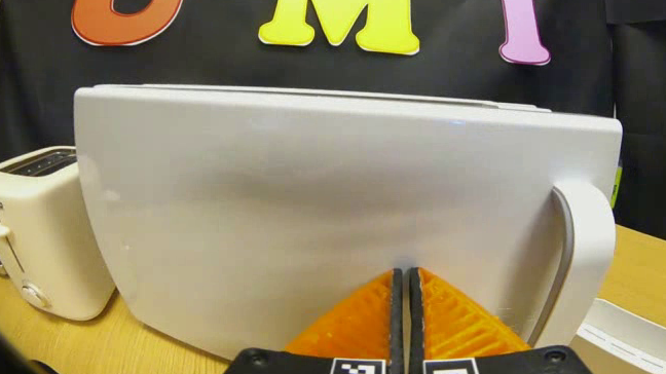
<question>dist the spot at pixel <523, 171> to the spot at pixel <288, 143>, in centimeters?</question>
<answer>10.0 centimeters</answer>
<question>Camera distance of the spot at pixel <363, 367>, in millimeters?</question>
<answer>75 millimeters</answer>
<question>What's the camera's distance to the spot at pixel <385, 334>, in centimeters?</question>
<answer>9.8 centimeters</answer>
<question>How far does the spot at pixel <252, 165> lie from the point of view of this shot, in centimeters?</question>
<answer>12.8 centimeters</answer>
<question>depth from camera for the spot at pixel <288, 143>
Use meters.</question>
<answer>0.124 meters</answer>
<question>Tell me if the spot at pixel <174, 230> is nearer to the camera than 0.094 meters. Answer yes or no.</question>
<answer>no</answer>
